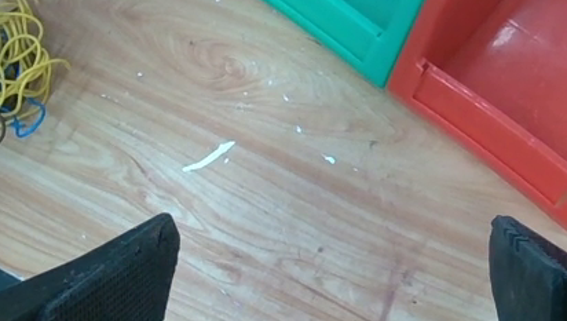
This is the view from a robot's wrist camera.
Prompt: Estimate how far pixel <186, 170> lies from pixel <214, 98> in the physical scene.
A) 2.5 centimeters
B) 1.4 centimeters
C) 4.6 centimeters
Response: C

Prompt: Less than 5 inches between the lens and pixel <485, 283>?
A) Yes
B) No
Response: B

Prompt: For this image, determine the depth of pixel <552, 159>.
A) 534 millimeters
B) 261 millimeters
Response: B

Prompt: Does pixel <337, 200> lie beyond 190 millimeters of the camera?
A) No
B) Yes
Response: B

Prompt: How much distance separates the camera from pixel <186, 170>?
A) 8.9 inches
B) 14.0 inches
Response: B

